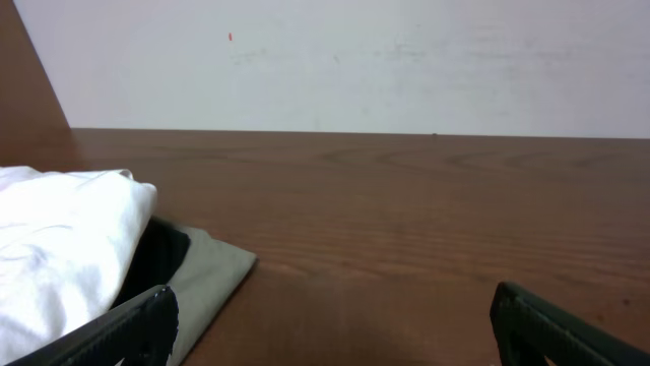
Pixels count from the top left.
Looking at the image, how far left or right of the fingertips is the white cloth at (75,215)? [mm] Roughly is fine. left: 176 mm
What advance is still needed to bring the fingertips level with the white cloth at (75,215)? [mm] Roughly is fine. around 124 mm
